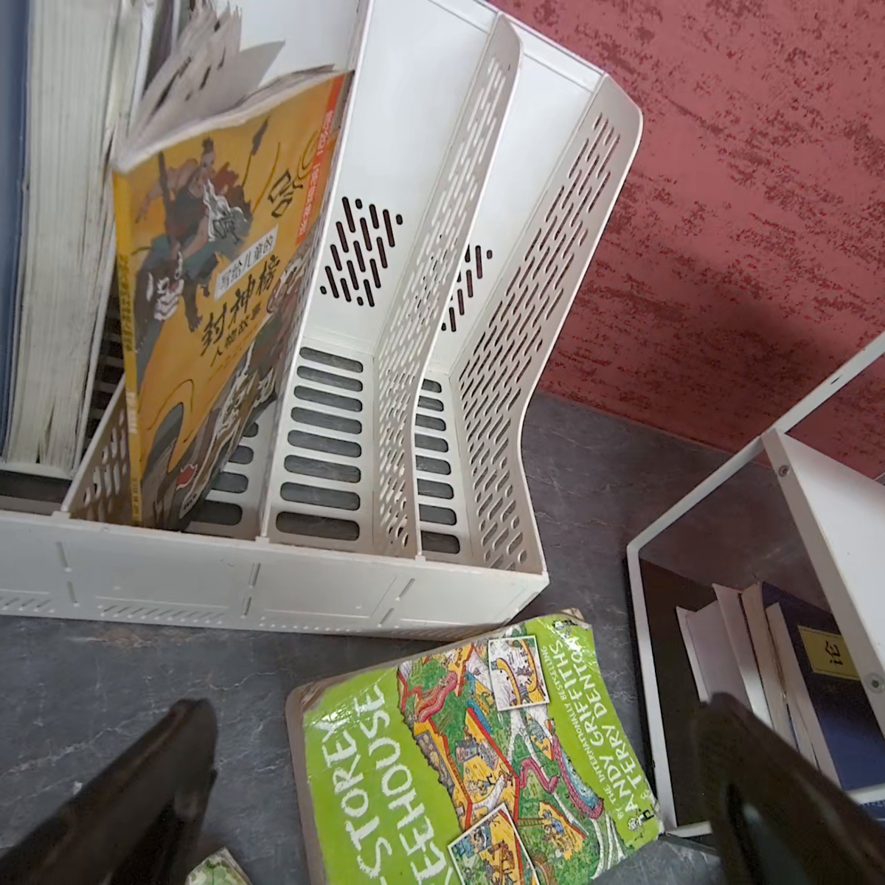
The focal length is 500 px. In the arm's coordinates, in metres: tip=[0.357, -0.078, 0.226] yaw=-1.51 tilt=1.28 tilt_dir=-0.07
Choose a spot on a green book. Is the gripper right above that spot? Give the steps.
Green book: at (468, 772)
Going straight down, the gripper lands at: (272, 864)
Error right in the image ≈ 0.090 m
Error up in the image ≈ 0.038 m
Image right, in the arm's axes = (cos(yaw), sin(yaw)) = (cos(-1.51), sin(-1.51)) = (0.061, -0.998)
Image up, in the arm's axes = (-sin(yaw), cos(yaw)) = (0.998, 0.061)
Move = error right × image right + error up × image up = 0.090 × (0.061, -0.998) + 0.038 × (0.998, 0.061) = (0.043, -0.088) m
Target = tip + move = (0.357, -0.078) + (0.043, -0.088) = (0.400, -0.166) m
Length of the move = √(0.043² + (-0.088)²) = 0.098 m
Lined up (within 0.02 m)? 0.098 ≥ 0.02, so no
